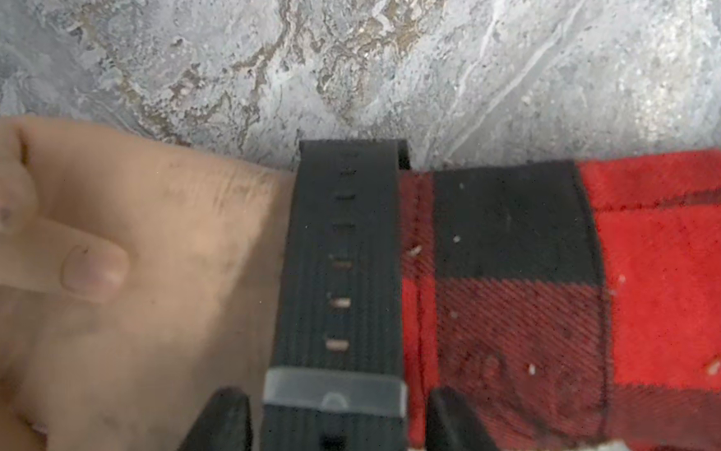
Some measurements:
The distance from the camera to the point at <29, 391> is 13.3 centimeters.
The point at <428, 119> sits 16.3 centimeters from the camera.
From the point at <651, 124> to the point at <206, 125> it is 13.1 centimeters.
Checking the point at <114, 370> against the point at <54, 25>, the one with less depth is the point at <114, 370>.
From the look of it, the point at <206, 125> is 16.6 centimeters from the camera.
